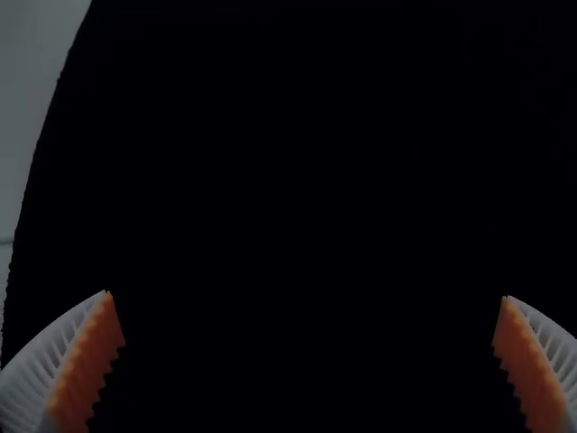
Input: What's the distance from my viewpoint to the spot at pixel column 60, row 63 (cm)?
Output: 33.9 cm
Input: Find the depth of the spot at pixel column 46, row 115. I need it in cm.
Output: 30.1 cm
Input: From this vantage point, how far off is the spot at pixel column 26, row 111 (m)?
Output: 0.314 m
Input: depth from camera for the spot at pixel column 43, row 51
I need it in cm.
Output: 35.3 cm
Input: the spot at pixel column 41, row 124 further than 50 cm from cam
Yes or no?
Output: no
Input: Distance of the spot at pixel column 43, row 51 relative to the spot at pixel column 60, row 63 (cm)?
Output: 3.9 cm
